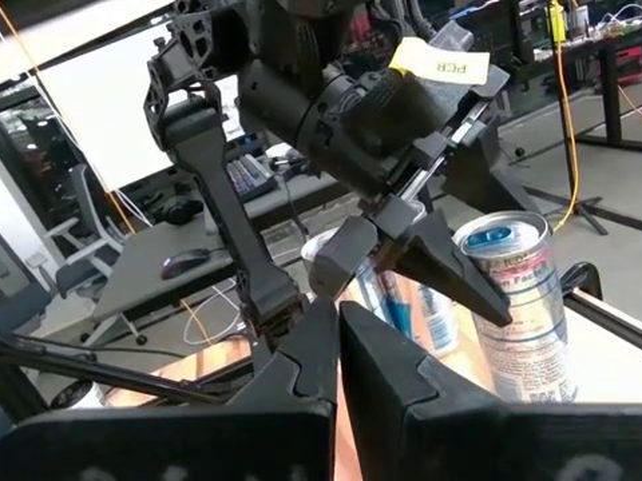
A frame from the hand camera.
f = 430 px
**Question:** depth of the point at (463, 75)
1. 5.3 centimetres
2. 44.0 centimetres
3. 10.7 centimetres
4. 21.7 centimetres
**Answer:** 4

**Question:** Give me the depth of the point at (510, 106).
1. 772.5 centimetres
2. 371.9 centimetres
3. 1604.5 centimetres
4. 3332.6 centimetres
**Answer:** 2

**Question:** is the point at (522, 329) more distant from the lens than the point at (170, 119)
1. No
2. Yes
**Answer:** 1

